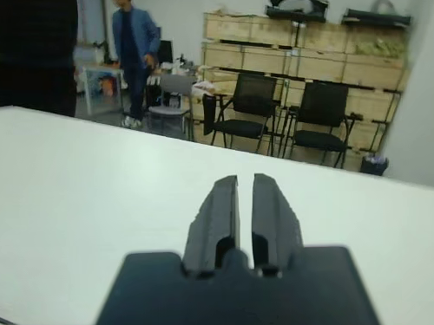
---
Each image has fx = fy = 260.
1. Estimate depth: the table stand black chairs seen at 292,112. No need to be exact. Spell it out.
two hundred twenty-seven centimetres
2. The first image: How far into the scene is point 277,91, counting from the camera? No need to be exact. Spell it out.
two hundred forty-seven centimetres
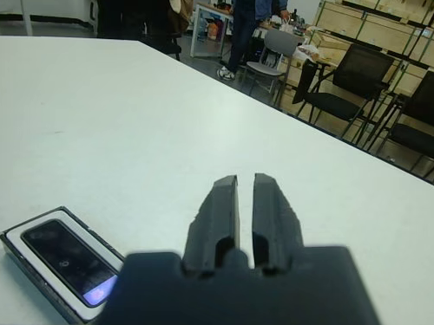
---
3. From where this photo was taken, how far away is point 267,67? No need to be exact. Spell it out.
two hundred fifty-four centimetres
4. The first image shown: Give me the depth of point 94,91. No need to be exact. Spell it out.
three hundred seventy-nine centimetres
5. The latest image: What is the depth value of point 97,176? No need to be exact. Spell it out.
thirty-one centimetres
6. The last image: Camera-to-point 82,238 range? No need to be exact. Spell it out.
twenty centimetres
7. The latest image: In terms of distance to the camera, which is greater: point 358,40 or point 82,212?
point 358,40
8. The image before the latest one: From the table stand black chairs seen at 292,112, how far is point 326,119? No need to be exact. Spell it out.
thirty centimetres
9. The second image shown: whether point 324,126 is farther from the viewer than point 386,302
yep
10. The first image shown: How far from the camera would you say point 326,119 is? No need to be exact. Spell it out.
two hundred fourteen centimetres
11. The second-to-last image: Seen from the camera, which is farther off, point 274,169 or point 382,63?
point 382,63
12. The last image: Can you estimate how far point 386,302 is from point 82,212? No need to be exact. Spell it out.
thirty-one centimetres
